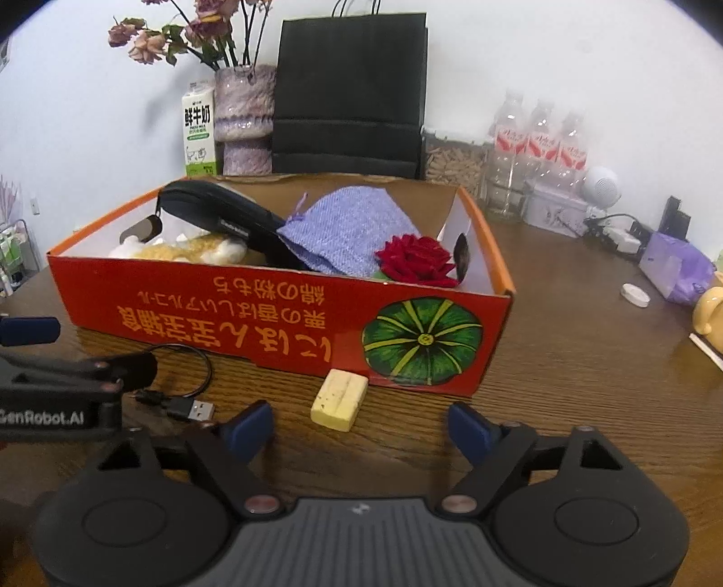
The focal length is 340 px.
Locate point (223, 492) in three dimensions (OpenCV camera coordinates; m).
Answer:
(-0.028, 0.034, 0.059)

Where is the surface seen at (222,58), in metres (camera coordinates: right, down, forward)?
(-0.266, -0.507, 0.443)

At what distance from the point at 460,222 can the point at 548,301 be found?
116 millimetres

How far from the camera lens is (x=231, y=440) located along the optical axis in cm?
10.0

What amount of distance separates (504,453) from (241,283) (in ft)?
0.46

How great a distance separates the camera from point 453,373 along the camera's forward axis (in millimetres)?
180

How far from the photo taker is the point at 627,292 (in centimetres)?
31.3

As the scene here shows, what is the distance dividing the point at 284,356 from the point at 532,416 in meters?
0.15

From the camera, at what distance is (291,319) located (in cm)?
17.2

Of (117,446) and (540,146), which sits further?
(540,146)

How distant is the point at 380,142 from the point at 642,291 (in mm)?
456

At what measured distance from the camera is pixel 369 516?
0.05 meters

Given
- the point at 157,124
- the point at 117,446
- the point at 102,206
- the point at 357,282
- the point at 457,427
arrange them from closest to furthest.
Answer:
the point at 117,446 < the point at 457,427 < the point at 357,282 < the point at 157,124 < the point at 102,206

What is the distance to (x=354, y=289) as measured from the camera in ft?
0.51

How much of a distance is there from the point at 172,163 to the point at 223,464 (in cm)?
92.5

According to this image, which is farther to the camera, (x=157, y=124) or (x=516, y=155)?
(x=157, y=124)

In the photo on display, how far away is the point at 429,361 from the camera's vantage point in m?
0.18

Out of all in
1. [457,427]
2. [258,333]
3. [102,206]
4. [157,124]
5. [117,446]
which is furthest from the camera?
[102,206]

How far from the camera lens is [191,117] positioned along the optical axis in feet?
1.75

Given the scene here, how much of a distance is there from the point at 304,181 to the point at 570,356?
322mm

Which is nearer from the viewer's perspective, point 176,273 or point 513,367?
point 176,273

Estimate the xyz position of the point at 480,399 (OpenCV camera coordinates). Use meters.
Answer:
(0.072, 0.045, 0.193)

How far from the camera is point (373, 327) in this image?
167 millimetres
